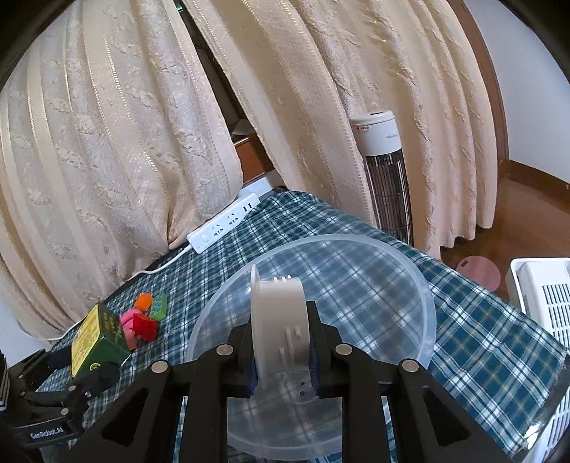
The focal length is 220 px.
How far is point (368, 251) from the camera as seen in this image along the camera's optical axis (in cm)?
24.1

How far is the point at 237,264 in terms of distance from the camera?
1.140ft

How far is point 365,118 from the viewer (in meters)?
0.422

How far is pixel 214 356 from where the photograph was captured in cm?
7.5

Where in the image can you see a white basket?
(540,302)

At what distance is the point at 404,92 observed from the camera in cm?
47.4

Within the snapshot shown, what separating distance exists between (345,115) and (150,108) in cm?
45.2

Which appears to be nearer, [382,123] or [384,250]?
[384,250]

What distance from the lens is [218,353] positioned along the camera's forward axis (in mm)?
77

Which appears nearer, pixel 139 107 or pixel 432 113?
pixel 139 107

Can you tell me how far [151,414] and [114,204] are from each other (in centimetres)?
49.1

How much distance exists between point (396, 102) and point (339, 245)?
615mm

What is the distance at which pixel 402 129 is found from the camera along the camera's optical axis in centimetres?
57.6

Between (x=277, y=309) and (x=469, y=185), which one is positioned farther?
(x=469, y=185)

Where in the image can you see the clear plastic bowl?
(392, 270)

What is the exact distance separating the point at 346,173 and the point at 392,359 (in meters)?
0.427

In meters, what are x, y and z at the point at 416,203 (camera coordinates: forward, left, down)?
(0.713, -0.489, -0.178)

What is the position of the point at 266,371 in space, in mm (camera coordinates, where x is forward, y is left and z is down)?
(88, 9, 54)

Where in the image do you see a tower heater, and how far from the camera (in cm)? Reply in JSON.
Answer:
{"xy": [385, 171], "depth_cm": 49.9}

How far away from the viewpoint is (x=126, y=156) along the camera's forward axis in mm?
363
